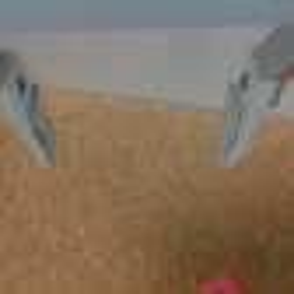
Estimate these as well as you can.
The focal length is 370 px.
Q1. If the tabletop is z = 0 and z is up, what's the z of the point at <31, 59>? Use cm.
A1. 5 centimeters

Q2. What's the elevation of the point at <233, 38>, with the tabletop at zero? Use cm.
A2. 9 centimeters

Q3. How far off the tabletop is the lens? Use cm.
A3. 32 centimeters

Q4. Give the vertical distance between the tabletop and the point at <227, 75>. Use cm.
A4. 5 centimeters

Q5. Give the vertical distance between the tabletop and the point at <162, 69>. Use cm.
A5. 5 centimeters

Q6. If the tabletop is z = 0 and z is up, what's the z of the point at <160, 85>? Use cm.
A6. 3 centimeters

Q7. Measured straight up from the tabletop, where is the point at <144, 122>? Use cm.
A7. 0 centimeters

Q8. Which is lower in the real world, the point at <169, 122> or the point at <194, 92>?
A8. the point at <169, 122>

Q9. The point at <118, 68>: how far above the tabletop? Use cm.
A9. 5 centimeters

